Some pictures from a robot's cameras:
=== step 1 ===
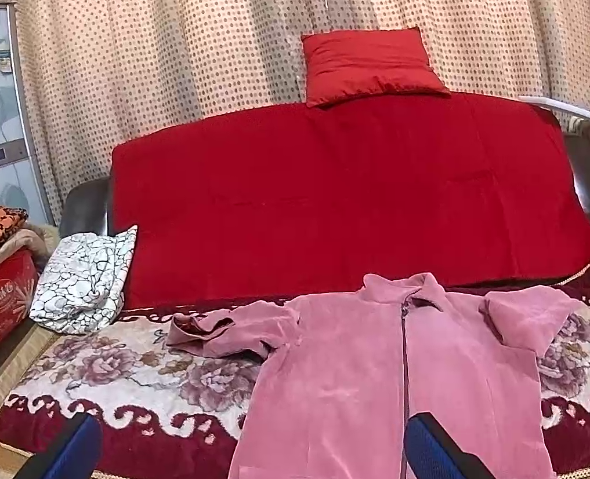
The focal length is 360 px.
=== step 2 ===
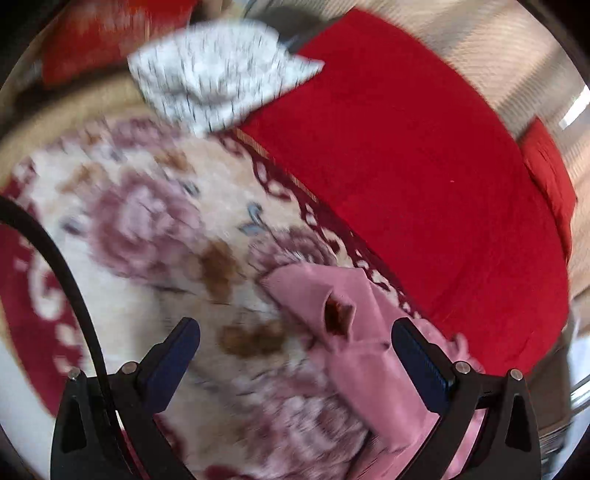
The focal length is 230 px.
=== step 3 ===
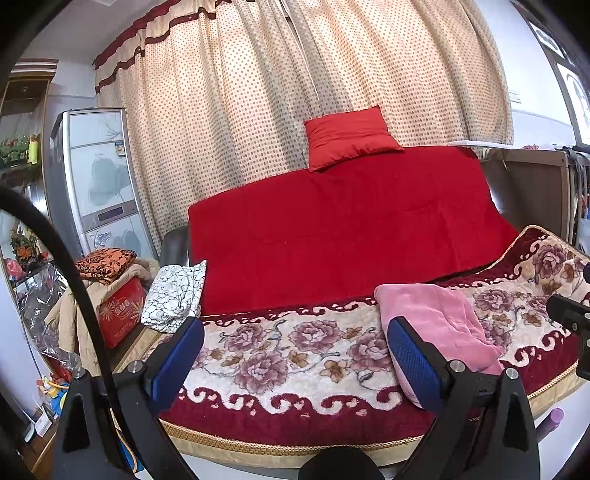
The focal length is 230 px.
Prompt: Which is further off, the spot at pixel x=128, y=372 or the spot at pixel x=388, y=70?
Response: The spot at pixel x=388, y=70.

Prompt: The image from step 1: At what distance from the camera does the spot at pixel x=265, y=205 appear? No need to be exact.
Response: 892 mm.

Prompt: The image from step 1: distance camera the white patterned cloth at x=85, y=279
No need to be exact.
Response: 761 mm.

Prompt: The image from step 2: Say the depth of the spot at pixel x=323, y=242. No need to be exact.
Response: 321 mm.

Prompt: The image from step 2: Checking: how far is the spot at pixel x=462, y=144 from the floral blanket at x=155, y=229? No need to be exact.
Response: 595 mm.

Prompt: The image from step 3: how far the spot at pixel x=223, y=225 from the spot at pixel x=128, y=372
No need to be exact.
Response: 941 mm.

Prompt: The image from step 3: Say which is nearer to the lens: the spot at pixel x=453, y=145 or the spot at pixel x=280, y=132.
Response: The spot at pixel x=453, y=145.

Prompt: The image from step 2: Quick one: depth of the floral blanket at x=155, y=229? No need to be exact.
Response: 185 mm.

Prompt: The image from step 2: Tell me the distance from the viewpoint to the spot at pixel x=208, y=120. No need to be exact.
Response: 305 mm.

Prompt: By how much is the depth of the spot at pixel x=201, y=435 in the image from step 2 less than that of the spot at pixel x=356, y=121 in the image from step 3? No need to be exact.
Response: 798 mm.

